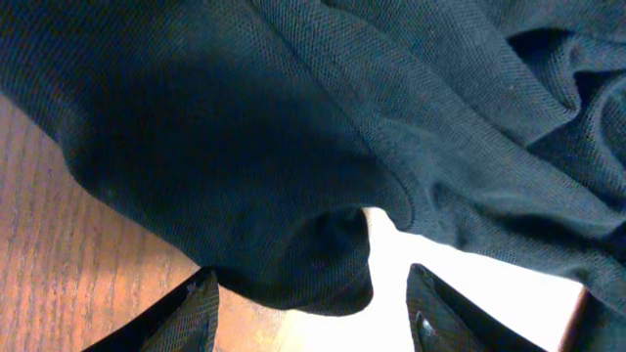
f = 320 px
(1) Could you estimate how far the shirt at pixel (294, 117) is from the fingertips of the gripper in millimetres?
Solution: 52 millimetres.
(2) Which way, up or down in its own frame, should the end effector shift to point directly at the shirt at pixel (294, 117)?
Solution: Up.
